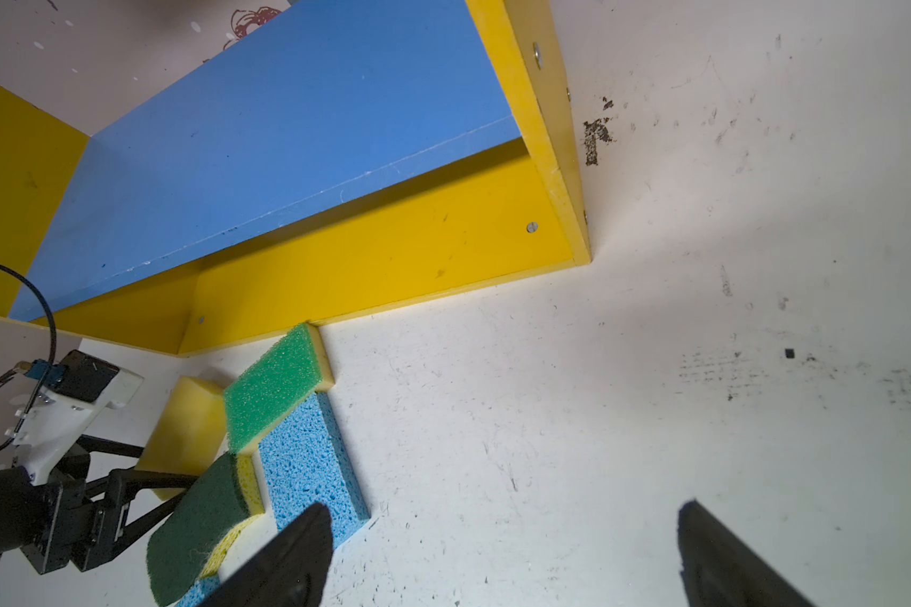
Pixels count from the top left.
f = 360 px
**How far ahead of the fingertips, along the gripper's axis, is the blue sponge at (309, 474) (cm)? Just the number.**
15.4

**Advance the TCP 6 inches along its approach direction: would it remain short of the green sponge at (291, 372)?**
yes

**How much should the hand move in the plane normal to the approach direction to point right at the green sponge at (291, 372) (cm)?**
20.0 to the left, 11.2 down

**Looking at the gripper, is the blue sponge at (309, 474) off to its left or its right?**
left

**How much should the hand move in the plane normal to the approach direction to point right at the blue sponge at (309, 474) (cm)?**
16.3 to the left, 16.2 down

